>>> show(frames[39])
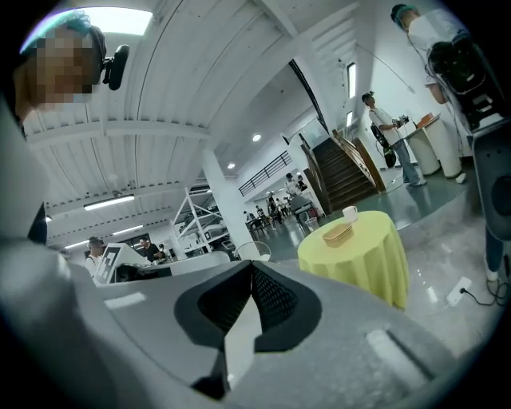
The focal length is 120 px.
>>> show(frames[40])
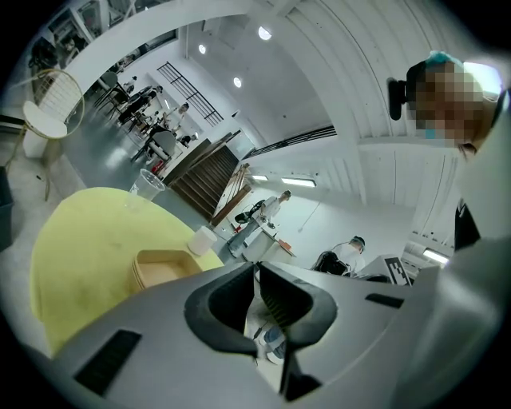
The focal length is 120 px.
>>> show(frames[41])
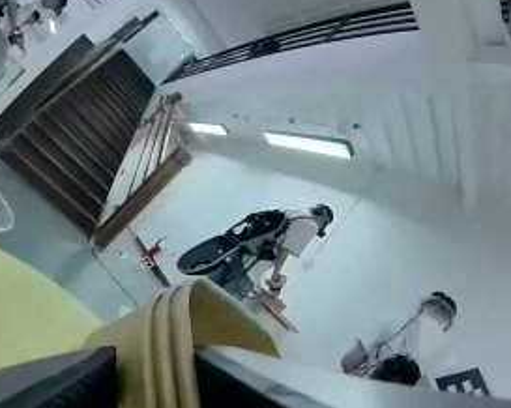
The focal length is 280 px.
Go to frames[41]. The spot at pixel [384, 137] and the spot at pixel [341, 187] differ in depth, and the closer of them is the spot at pixel [384, 137].
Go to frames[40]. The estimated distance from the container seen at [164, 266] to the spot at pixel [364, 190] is 2.61 meters.
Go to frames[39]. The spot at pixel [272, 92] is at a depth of 4.43 meters.
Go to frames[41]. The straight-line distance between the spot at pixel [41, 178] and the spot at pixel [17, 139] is 0.46 meters.
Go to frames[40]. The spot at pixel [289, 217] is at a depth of 3.07 meters.
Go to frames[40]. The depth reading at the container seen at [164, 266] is 0.22 meters.
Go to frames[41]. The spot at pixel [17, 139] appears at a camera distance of 1.92 meters.
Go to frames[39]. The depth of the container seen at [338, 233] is 0.58 meters.
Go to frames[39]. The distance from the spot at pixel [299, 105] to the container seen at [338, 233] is 7.74 meters.
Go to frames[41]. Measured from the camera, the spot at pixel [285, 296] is 2.63 meters away.
